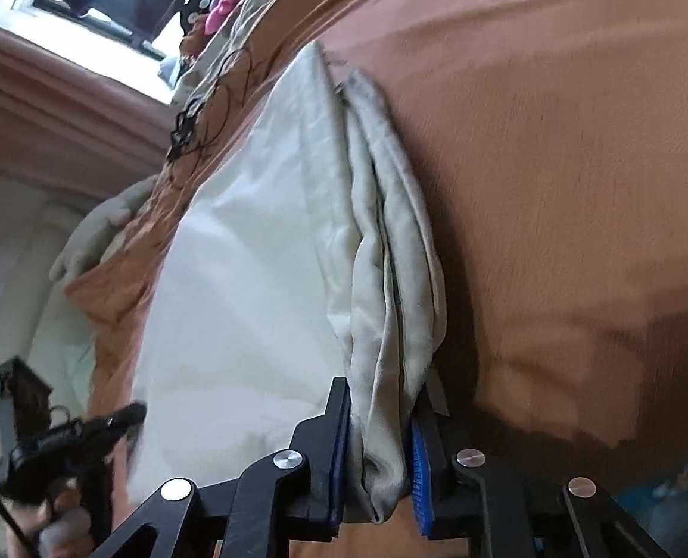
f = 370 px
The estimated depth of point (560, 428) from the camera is 4 inches.
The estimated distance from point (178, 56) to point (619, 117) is 93 inches.
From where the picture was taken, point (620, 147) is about 4 inches away.
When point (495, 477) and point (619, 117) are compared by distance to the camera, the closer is point (495, 477).
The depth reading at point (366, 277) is 5 inches.
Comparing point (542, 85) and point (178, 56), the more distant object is point (178, 56).
